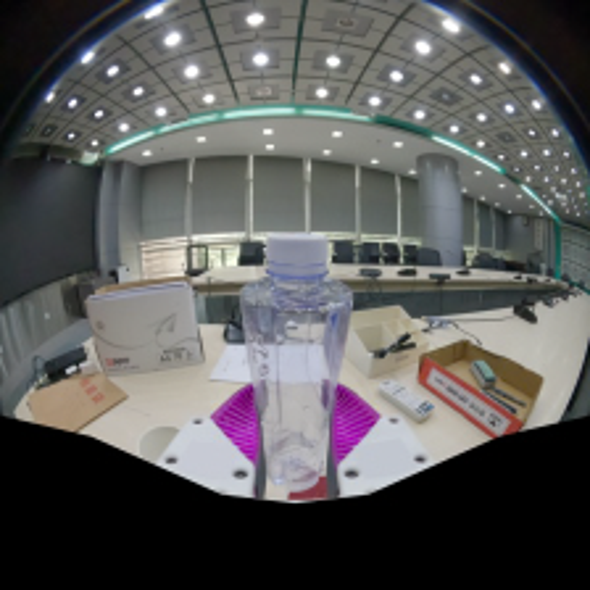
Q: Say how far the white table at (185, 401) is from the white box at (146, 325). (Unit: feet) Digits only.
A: 0.7
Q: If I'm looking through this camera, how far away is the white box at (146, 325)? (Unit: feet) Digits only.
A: 1.6
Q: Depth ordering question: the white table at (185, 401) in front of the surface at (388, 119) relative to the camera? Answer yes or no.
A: yes
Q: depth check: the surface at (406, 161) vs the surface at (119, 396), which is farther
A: surface at (406, 161)
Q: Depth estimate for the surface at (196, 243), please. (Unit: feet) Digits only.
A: 15.4
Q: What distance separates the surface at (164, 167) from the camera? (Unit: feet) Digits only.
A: 13.3
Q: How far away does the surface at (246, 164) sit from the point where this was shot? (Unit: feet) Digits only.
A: 15.0
